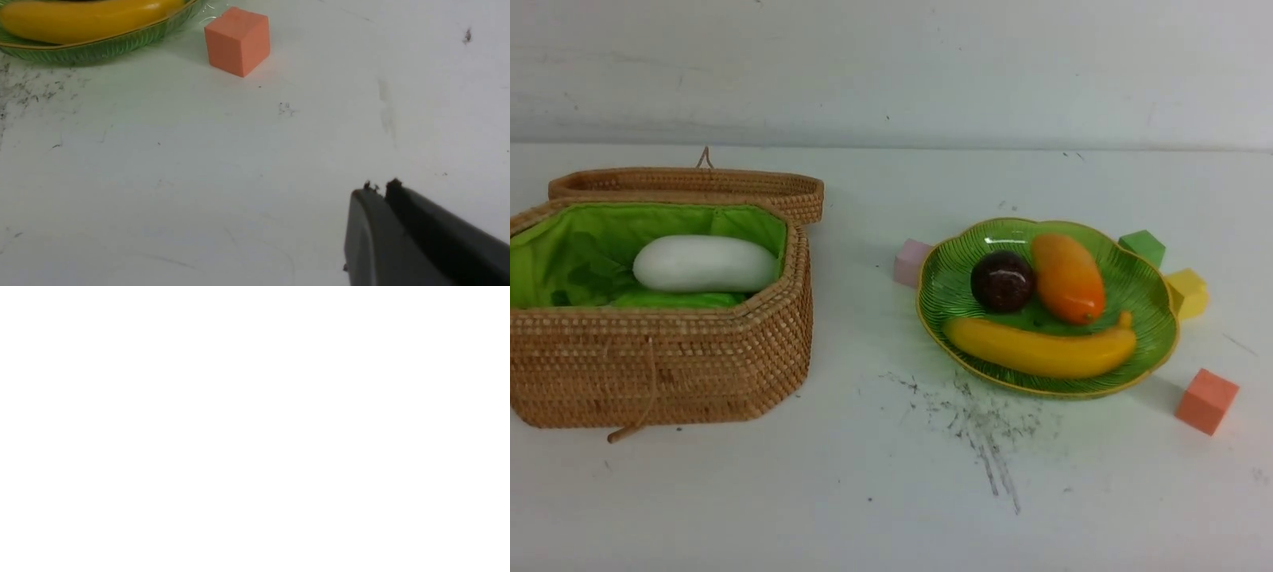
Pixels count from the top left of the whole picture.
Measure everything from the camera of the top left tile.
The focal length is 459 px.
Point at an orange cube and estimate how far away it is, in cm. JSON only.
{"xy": [237, 40], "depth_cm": 32.8}
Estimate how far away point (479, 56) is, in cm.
32.3
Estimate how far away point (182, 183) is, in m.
0.284
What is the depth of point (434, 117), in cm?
29.0
